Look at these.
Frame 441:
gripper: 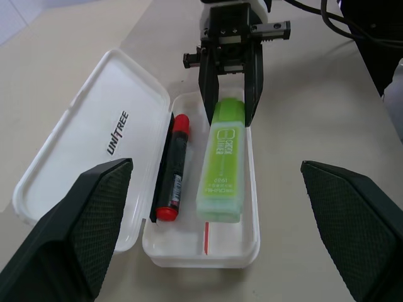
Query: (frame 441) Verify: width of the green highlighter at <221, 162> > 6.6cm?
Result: No.
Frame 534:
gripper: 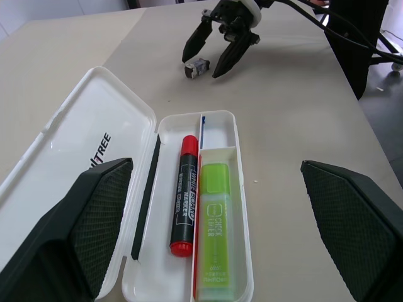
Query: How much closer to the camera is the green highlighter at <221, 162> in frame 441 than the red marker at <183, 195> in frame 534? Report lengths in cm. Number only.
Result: 5
